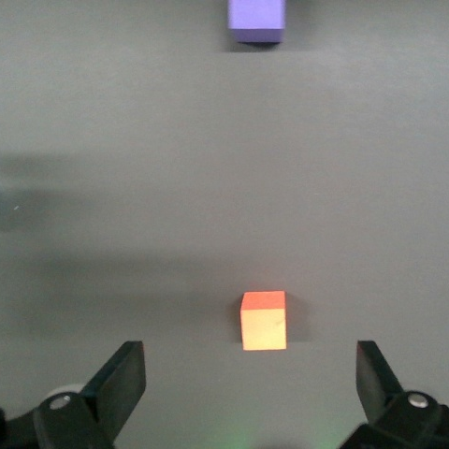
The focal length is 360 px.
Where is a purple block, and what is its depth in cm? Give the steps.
Location: (257, 21)
Endpoints: (228, 21), (284, 21)
Apparent size = 284 - 228 = 56 px
Physical size ~ 6.6 cm
Depth = focal length * physical size / apparent size = 360 * 6.6 / 56 = 42.4 cm
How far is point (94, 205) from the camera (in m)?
0.534
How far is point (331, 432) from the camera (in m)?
0.615
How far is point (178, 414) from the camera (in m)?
0.614
